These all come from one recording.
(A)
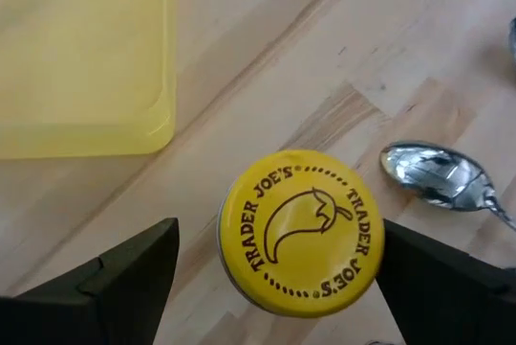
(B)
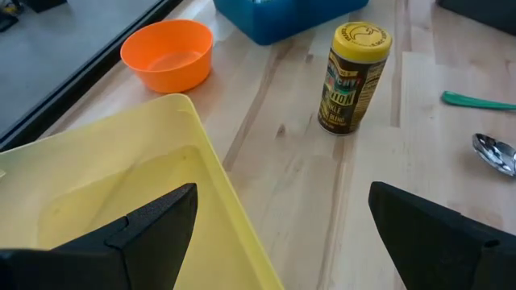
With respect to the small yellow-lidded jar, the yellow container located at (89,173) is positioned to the left in the frame.
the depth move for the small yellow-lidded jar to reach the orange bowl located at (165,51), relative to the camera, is farther
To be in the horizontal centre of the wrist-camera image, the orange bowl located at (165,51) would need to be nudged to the right.
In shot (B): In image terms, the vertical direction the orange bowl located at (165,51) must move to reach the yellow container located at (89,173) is down.
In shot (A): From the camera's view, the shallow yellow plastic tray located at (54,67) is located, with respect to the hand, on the left.
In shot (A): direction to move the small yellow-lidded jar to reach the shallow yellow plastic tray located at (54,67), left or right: left
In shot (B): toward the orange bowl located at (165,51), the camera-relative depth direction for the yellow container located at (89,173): farther
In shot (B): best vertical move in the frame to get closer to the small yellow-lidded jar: up
